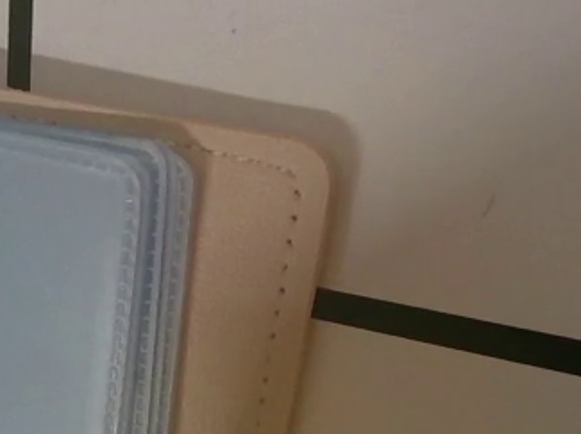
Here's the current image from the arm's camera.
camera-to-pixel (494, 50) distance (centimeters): 8
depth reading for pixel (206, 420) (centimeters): 9
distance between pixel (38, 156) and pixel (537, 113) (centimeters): 6
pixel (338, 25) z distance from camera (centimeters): 8
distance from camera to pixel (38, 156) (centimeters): 8
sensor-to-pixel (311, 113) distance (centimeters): 8
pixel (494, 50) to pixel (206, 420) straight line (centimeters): 5
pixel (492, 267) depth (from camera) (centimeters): 8
